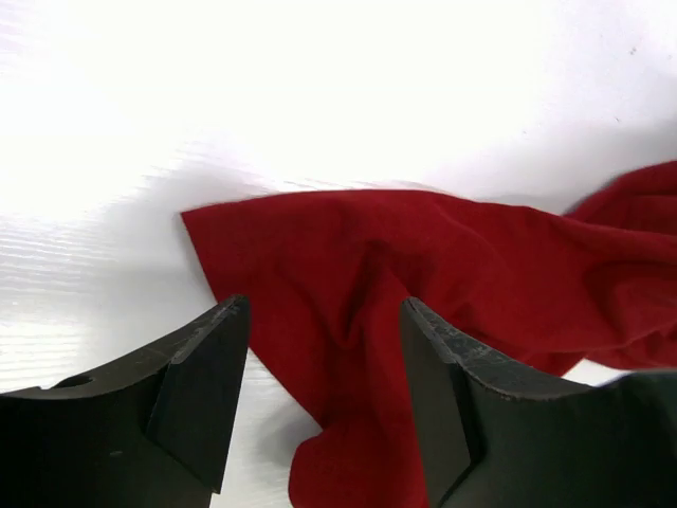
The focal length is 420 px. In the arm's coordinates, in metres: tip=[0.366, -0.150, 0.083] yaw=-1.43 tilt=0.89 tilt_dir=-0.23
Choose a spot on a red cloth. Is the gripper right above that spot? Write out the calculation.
Red cloth: at (553, 290)
Where the gripper would land: (279, 283)
Error right in the picture ~ 0.171 m
Error up in the picture ~ -0.013 m
Picture right, in the arm's axes = (cos(yaw), sin(yaw)) = (cos(-1.43), sin(-1.43)) = (0.140, -0.990)
Picture up, in the arm's axes = (-sin(yaw), cos(yaw)) = (0.990, 0.140)
Move = error right * picture right + error up * picture up = 0.171 * (0.140, -0.990) + (-0.013) * (0.990, 0.140) = (0.011, -0.171) m
New position = tip + move = (0.366, -0.150) + (0.011, -0.171) = (0.377, -0.321) m
Length of the move = sqrt(0.011**2 + (-0.171)**2) = 0.171 m
Lined up (within 0.02 m)? 0.171 >= 0.02, so no
